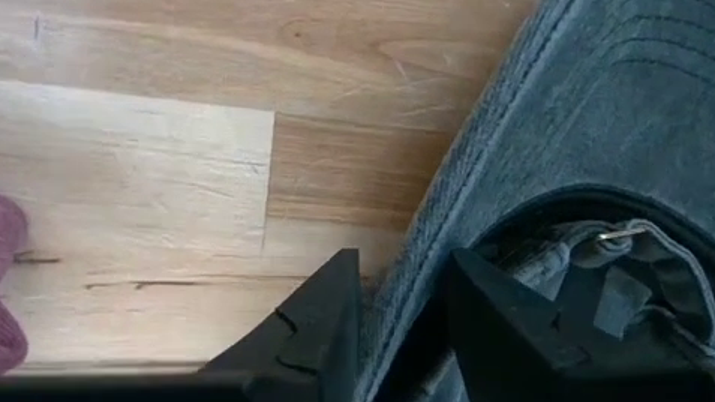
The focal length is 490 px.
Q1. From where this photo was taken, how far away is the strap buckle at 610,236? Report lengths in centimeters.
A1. 11.5

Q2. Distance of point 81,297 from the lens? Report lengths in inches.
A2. 5.7

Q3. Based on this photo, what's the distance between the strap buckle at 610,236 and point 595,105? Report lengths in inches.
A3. 1.2

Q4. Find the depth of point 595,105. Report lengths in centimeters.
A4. 11.2

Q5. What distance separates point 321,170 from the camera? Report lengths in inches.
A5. 5.2

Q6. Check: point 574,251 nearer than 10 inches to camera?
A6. Yes

